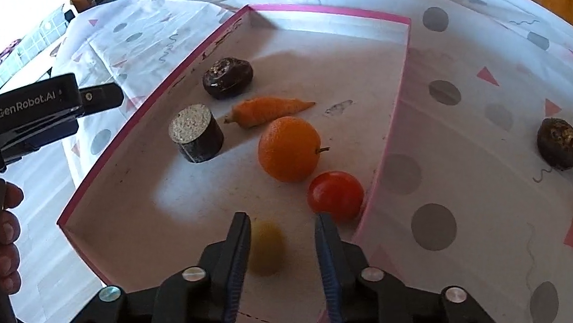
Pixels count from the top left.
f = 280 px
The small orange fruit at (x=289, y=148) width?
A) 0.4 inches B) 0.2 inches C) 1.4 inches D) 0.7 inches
C

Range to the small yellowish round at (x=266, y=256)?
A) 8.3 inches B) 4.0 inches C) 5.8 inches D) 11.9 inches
C

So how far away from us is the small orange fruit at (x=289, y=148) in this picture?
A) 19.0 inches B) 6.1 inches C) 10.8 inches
B

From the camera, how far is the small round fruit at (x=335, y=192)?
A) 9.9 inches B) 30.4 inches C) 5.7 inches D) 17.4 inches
C

